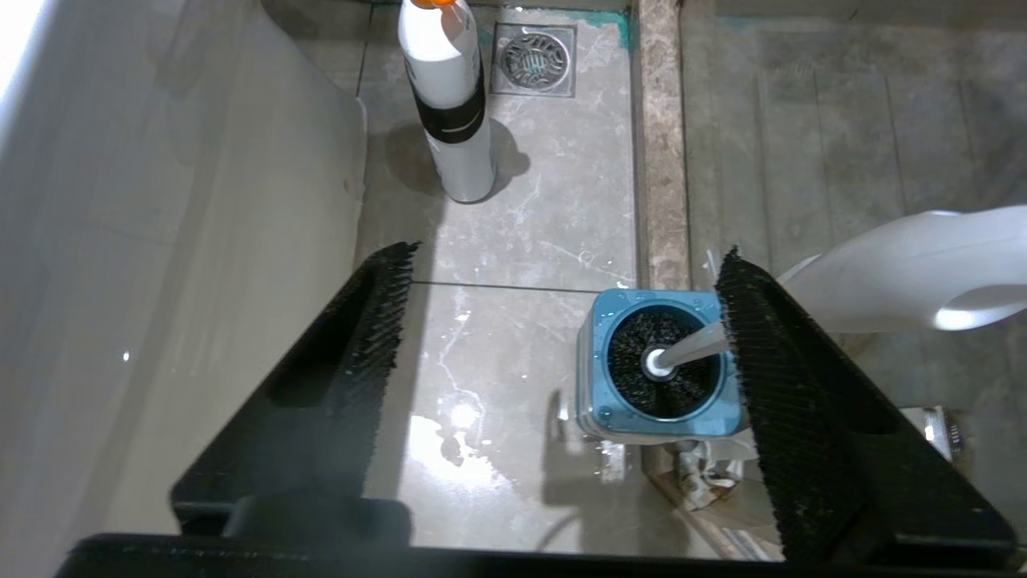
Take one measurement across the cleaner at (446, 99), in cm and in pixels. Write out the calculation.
Physical size: about 5.5 cm
Opposite edges: (416, 104), (485, 94)
Size in pixels = sqrt((485 - 416)^2 + (104 - 94)^2) = 70 px
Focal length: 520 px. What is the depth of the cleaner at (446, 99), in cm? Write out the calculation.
Distance = focal length * physical size / size in pixels = 520 * 5.5 / 70 = 40.9 cm
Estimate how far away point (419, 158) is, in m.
0.592
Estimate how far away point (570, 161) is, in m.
0.594
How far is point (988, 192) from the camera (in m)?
0.552
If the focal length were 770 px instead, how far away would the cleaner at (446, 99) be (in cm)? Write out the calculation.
Distance = focal length * physical size / size in pixels = 770 * 5.5 / 70 = 60.5 cm
